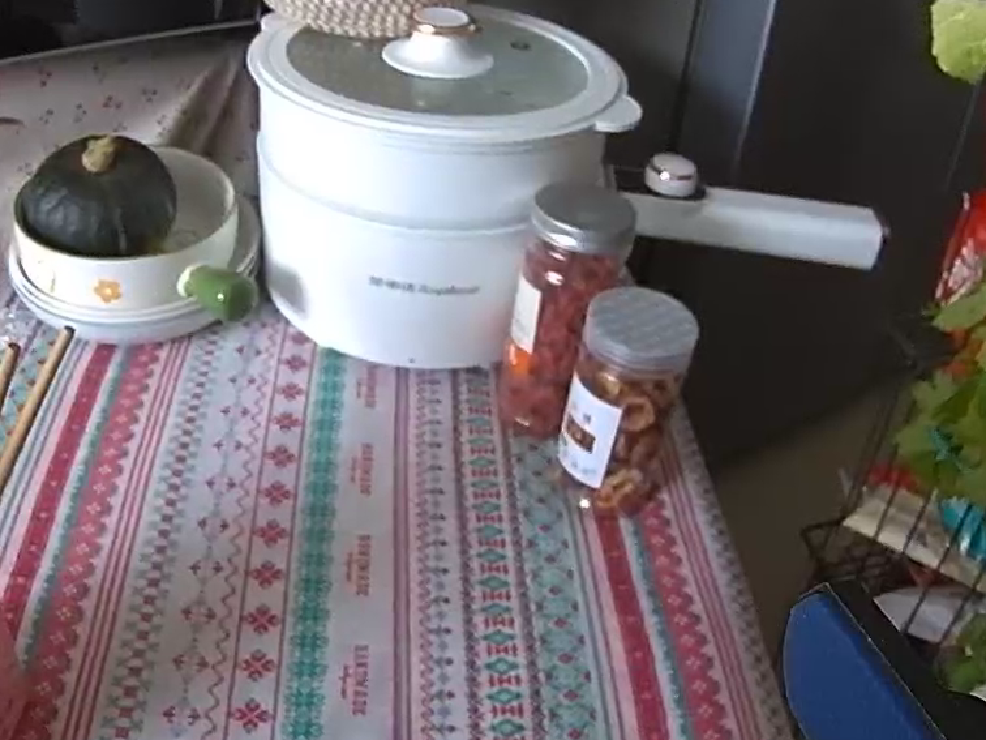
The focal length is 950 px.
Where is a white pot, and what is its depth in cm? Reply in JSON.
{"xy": [406, 162], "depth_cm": 52.3}
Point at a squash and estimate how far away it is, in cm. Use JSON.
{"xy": [102, 197], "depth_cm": 59.0}
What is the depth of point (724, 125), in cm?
73.3
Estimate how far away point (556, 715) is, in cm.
41.4
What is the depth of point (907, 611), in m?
0.553
